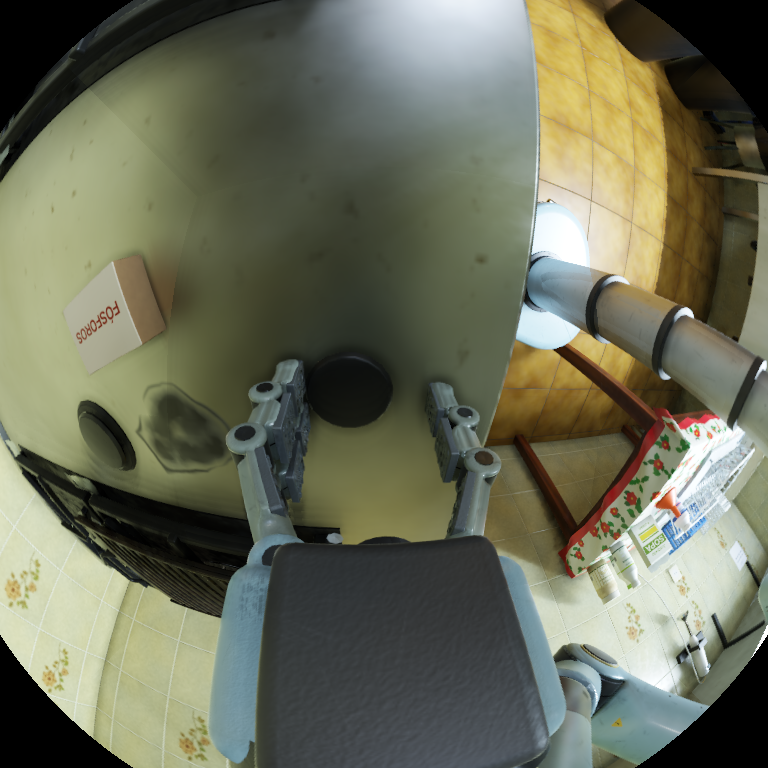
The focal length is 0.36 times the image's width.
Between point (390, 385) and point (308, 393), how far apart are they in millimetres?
44

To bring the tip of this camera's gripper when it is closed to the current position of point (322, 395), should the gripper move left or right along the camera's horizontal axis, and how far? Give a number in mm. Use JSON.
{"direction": "left", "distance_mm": 24}

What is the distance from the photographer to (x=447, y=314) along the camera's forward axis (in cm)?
13.1

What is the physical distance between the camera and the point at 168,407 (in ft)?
0.485

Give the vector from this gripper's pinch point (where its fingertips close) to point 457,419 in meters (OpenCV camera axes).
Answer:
(0.042, 0.006, -0.025)

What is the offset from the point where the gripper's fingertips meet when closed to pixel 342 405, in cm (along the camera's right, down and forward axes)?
(-1.3, 0.1, 0.2)

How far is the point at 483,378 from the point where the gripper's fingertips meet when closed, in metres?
0.067

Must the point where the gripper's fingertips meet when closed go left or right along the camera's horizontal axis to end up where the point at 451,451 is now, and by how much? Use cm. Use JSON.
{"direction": "right", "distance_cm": 3.5}

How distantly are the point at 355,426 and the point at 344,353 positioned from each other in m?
0.044

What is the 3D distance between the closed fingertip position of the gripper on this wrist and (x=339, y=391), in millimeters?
16

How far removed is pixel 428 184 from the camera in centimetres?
10.0

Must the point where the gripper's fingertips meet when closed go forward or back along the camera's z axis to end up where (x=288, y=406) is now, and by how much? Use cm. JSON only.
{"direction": "back", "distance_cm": 4.2}

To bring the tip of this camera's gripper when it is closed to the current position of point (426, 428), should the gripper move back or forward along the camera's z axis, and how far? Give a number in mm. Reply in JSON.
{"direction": "forward", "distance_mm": 21}

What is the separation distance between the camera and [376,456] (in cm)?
17.6

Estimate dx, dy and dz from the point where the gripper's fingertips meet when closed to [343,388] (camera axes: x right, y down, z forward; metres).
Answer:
(-0.012, -0.008, -0.003)

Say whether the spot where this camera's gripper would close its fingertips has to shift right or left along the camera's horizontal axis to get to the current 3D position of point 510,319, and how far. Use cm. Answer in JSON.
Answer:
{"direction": "right", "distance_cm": 7.6}

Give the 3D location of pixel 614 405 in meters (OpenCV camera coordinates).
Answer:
(1.484, 0.138, 1.344)

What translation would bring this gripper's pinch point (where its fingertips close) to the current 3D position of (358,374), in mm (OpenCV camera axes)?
(-4, -15, -6)

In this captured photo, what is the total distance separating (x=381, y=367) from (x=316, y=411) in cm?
4.4

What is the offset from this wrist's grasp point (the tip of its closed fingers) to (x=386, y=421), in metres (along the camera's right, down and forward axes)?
(0.010, 0.012, 0.017)
